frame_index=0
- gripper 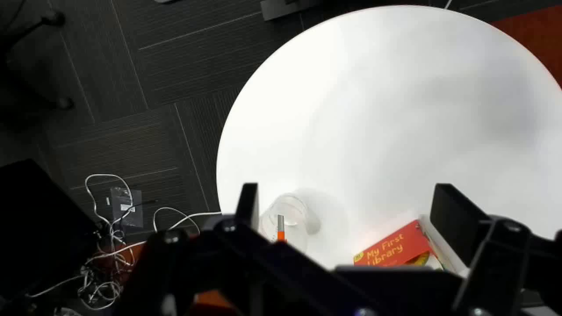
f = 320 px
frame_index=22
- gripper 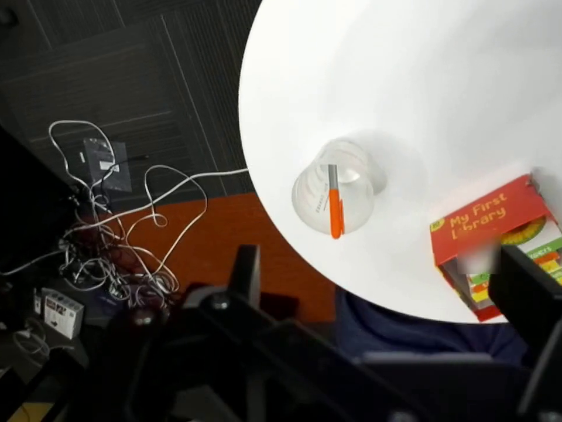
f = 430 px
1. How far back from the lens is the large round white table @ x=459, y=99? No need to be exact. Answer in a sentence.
Its depth is about 0.5 meters.
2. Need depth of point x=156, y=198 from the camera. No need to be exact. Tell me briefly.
1.5 meters.
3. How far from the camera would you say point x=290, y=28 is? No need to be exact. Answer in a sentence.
It's about 0.5 meters away.
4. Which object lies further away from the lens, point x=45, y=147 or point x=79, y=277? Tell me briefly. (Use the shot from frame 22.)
Probably point x=79, y=277.
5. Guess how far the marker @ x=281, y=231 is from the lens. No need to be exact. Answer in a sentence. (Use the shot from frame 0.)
That's 0.6 meters.
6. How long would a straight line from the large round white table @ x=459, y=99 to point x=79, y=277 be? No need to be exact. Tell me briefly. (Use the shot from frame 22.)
Around 1.8 meters, point to point.
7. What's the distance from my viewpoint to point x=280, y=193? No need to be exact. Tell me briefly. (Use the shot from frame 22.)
Roughly 0.6 meters from the viewpoint.
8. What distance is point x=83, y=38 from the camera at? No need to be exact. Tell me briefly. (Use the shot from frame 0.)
1.4 meters, roughly.
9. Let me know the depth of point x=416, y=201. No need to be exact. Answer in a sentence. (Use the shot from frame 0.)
The depth is 0.6 meters.
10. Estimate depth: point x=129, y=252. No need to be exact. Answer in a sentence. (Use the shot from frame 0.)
That's 1.6 meters.
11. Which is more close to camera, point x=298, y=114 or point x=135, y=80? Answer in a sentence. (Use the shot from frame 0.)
It's point x=298, y=114.
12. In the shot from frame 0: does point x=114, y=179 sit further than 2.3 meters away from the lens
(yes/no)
no
